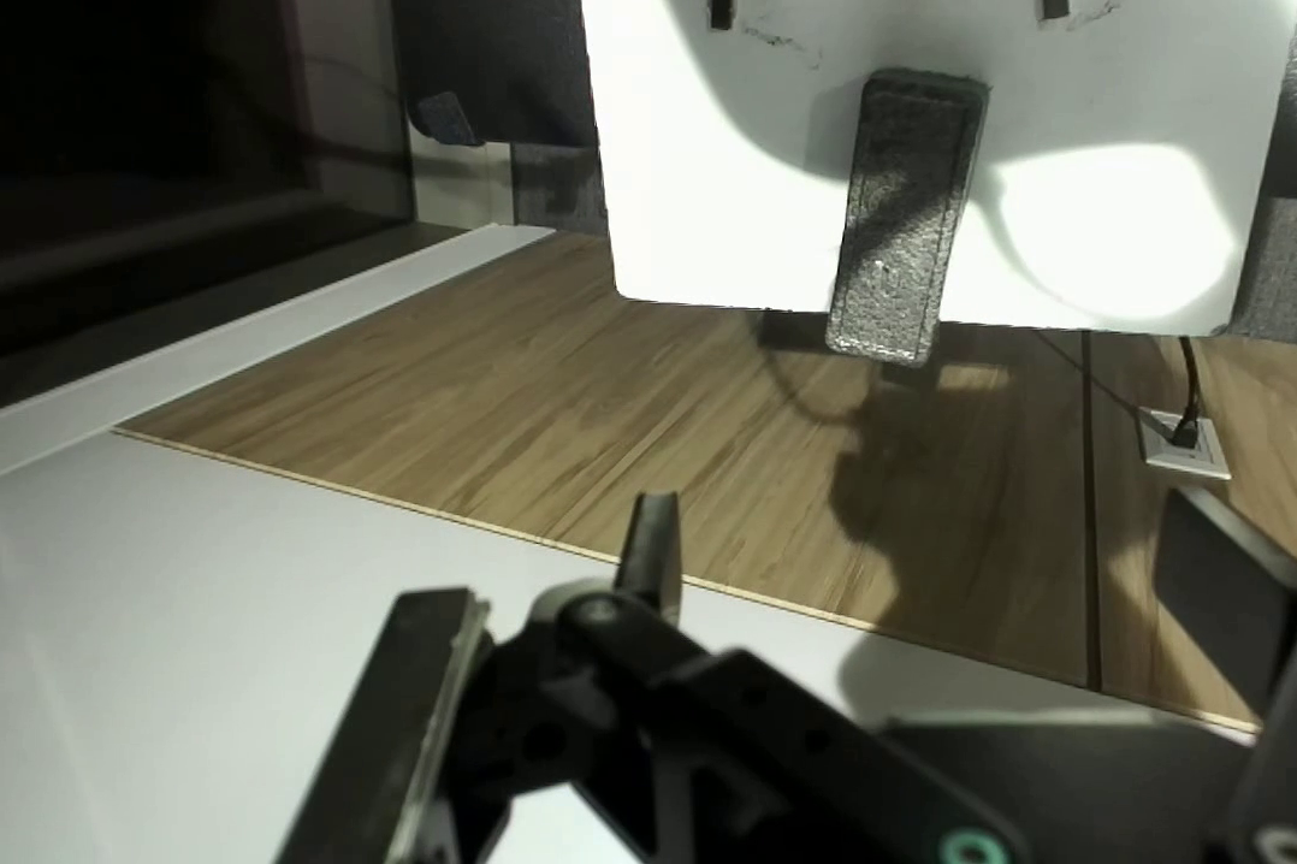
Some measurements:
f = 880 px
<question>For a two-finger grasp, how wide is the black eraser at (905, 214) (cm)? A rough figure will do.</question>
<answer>5 centimetres</answer>
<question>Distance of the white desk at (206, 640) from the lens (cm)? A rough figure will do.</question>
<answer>60 centimetres</answer>
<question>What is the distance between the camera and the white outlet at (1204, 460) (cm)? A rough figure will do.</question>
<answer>92 centimetres</answer>
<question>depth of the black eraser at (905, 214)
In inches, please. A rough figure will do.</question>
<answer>15 inches</answer>
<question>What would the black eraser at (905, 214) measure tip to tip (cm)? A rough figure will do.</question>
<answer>13 centimetres</answer>
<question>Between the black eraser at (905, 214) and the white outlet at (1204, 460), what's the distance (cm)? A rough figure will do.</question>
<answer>68 centimetres</answer>
